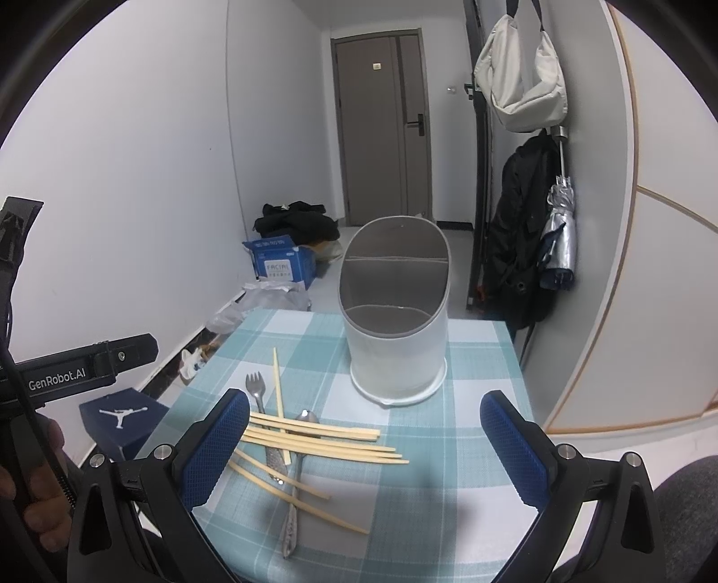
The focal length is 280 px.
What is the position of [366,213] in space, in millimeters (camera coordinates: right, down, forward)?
(4, -958, 2586)

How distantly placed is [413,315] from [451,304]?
3.497 ft

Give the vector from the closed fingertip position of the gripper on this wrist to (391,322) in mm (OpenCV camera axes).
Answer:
(22, -26, 128)

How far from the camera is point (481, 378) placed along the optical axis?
311 mm

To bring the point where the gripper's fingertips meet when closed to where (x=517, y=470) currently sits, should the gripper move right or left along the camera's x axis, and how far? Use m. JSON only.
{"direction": "right", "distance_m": 0.047}

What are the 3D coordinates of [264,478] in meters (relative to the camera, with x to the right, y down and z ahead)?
(-0.098, 0.161, 0.219)

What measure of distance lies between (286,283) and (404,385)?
116.7cm

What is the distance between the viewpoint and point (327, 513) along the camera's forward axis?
189mm

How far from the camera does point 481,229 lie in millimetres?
994

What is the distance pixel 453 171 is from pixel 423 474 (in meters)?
2.48

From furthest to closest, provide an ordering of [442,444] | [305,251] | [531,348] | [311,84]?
[311,84] → [305,251] → [531,348] → [442,444]

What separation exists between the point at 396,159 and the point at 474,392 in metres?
2.44

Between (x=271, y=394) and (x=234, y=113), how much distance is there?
1.45 meters

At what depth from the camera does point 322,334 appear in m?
0.41

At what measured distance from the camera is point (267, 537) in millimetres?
166

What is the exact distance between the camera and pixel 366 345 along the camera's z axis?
0.25 meters

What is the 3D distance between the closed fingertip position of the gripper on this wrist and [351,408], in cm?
18.1

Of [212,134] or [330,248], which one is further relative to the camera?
[330,248]

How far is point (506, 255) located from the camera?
1.710ft

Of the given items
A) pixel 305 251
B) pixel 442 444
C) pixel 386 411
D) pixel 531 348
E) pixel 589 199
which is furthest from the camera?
pixel 305 251

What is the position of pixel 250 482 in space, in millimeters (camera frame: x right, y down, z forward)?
(-112, 165, 214)

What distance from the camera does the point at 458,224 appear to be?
237.2 cm

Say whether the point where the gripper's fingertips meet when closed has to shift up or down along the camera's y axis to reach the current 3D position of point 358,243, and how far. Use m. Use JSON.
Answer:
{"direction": "up", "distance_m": 0.109}

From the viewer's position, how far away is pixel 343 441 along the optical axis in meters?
0.25

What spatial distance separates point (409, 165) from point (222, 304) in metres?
1.97

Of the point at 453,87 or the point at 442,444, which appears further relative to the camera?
the point at 453,87
